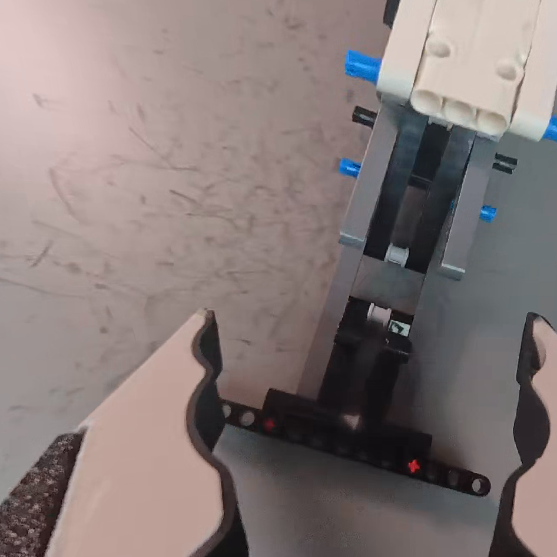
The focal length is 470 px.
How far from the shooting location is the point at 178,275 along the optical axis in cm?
19.0

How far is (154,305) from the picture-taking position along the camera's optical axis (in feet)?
0.608

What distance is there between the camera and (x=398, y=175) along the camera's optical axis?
148 mm

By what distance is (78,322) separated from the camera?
0.184 m

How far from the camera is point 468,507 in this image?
0.479 feet

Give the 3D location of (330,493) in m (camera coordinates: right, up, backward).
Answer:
(0.018, -0.074, -0.152)

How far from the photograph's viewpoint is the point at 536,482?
67 millimetres

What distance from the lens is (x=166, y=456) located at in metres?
0.085

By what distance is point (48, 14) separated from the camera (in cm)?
24.3

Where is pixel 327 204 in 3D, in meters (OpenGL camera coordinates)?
(0.022, 0.028, -0.201)

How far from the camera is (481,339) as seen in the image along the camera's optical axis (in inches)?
6.76
